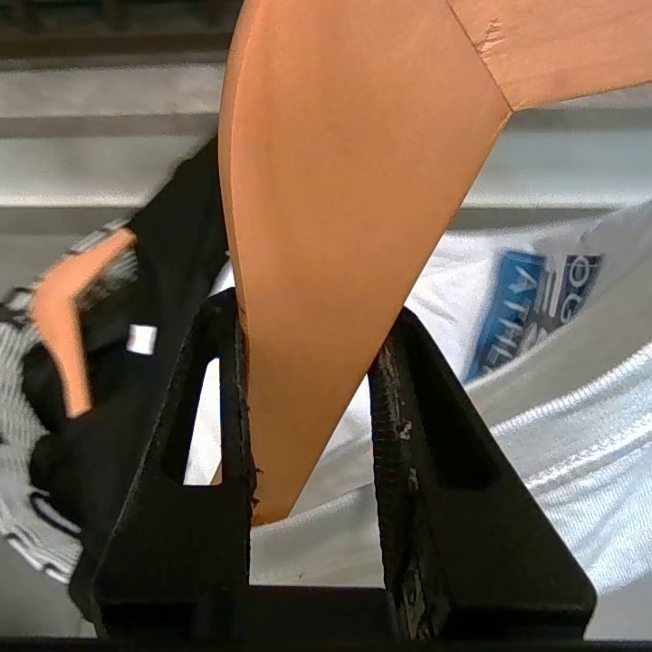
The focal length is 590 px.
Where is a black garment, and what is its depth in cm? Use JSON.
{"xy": [86, 455], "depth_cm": 49.5}
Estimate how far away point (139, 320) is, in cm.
53.8
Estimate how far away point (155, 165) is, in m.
0.877
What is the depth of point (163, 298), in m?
0.533
